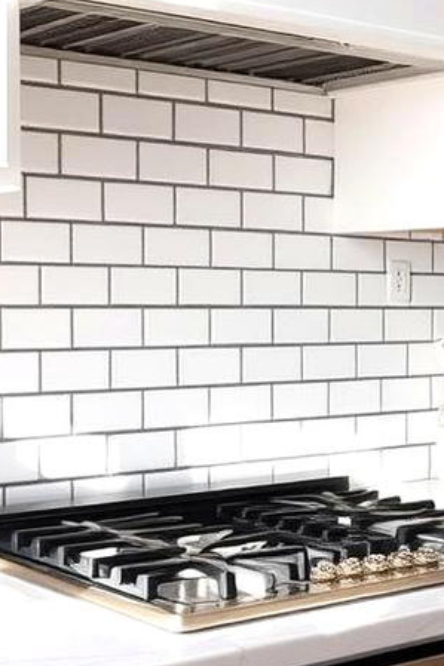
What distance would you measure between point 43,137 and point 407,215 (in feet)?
2.16

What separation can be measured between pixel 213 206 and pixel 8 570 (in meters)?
0.78

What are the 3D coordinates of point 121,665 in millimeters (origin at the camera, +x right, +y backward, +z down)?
(-100, -1275, 330)

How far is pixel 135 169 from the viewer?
208 cm

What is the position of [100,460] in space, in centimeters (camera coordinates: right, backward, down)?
(-19, -206, 20)

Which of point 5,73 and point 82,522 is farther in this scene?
point 82,522

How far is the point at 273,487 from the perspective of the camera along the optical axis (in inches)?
85.9

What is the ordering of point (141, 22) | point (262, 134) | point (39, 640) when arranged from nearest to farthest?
1. point (39, 640)
2. point (141, 22)
3. point (262, 134)

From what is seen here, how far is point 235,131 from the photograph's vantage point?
7.27ft

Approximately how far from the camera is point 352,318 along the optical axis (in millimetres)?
2414

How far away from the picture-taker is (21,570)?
1.64 meters

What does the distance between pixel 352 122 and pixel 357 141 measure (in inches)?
1.5

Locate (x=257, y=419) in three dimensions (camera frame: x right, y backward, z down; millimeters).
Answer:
(62, -2261, 151)

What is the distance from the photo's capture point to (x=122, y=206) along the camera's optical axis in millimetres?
2073

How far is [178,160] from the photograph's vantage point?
2.14 metres

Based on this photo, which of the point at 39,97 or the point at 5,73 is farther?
the point at 39,97

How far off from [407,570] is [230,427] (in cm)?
65

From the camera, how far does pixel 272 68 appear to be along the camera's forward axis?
2167mm

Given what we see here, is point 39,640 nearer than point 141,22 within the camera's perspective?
Yes

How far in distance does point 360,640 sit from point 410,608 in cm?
10

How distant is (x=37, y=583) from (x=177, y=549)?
0.63 ft

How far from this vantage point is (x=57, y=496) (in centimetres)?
201

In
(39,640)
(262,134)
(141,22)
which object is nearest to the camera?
(39,640)
